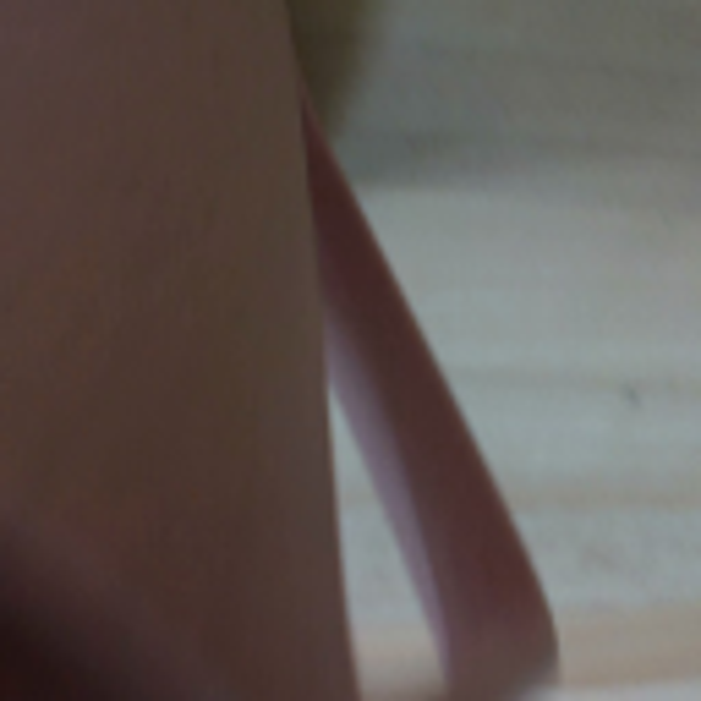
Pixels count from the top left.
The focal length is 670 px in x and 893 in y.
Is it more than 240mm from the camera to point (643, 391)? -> nope
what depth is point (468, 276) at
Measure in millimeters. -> It's roughly 136mm from the lens.
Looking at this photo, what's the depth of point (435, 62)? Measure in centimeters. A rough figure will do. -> Its depth is about 11cm.
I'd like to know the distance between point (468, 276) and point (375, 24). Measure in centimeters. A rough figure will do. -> It's about 4cm.
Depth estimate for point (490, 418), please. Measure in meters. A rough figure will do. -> Roughly 0.16m.
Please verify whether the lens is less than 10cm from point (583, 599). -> nope
